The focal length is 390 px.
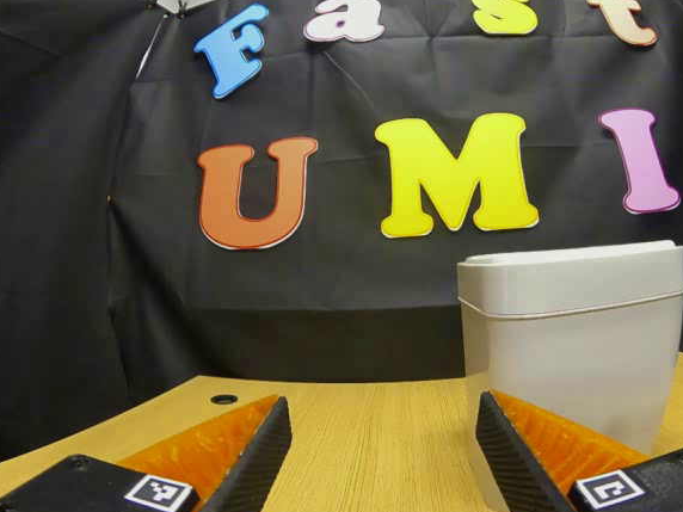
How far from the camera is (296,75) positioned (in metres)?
0.824

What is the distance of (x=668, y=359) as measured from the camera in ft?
0.702

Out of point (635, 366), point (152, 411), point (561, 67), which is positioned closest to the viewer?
point (635, 366)

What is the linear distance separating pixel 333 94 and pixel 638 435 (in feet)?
2.899

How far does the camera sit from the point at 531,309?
0.233 meters

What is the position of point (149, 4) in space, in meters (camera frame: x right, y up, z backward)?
(-0.592, 0.805, -0.764)

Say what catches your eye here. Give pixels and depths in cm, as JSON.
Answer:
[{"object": "wooden desk", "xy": [369, 485], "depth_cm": 35.8}, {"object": "white garbage bin", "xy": [572, 341], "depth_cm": 22.6}]

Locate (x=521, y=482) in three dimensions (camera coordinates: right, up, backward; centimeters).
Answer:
(5.0, -7.8, -8.5)

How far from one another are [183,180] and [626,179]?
3.315 feet

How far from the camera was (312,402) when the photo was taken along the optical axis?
63.1 centimetres

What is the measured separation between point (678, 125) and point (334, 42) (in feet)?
2.952

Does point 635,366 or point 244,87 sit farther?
point 244,87

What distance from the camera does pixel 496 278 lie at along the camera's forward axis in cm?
25.0

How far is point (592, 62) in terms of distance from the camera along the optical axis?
67.8cm

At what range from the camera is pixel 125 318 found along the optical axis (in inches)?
31.25

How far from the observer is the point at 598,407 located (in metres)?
0.224

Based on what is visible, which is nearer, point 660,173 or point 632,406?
point 632,406

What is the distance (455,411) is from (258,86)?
2.943 feet
